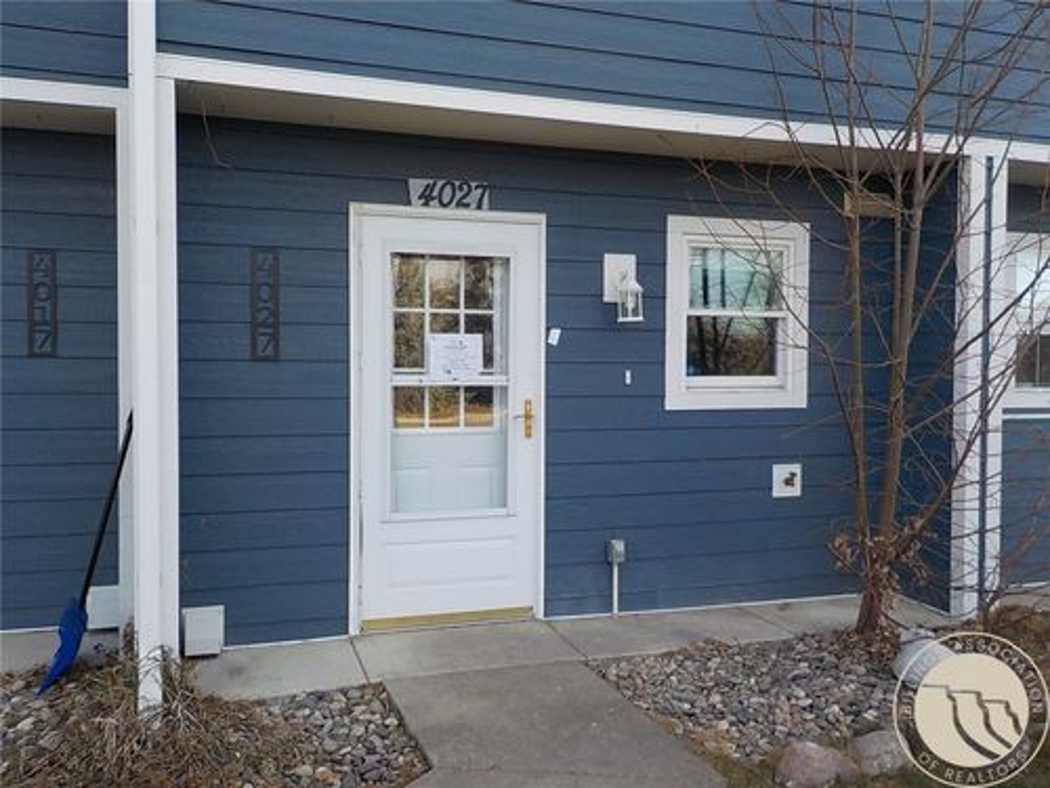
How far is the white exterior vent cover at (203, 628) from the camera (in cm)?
416.6
